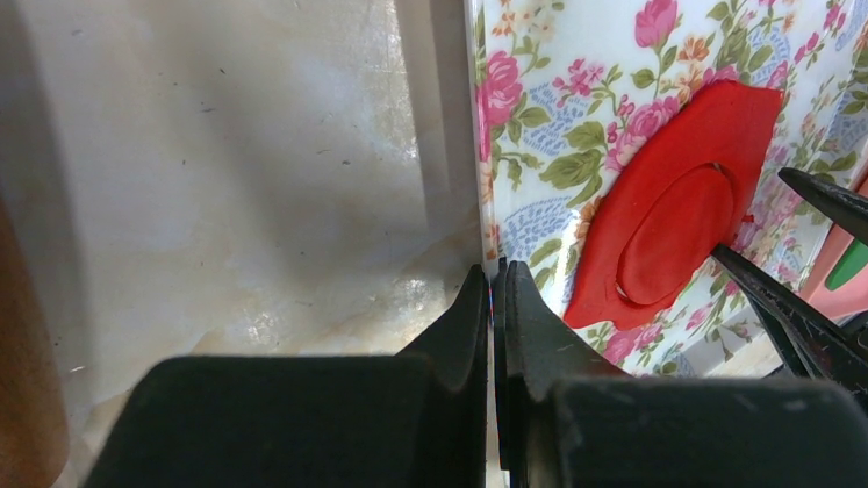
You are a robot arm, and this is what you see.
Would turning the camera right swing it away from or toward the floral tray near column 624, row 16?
toward
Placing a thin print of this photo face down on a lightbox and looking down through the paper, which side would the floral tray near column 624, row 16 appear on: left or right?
left
